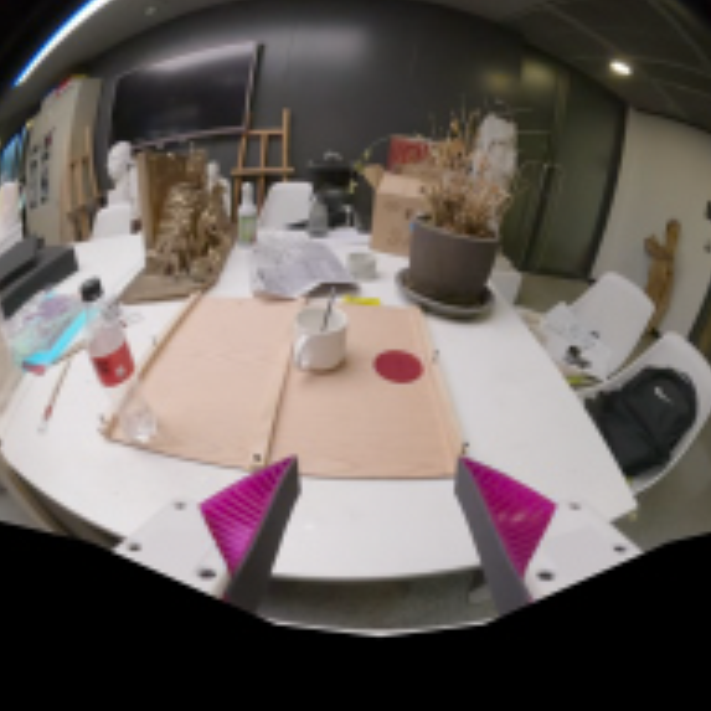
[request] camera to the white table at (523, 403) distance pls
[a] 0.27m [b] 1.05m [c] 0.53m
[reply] [c] 0.53m
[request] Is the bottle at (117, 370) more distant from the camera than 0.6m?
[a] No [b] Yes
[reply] [a] No
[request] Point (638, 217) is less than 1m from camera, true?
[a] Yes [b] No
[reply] [b] No
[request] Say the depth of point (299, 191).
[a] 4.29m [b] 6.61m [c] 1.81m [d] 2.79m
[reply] [c] 1.81m
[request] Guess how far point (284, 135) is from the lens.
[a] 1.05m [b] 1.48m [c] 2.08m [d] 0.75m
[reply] [c] 2.08m
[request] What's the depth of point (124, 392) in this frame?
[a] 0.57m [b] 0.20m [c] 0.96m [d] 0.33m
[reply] [d] 0.33m
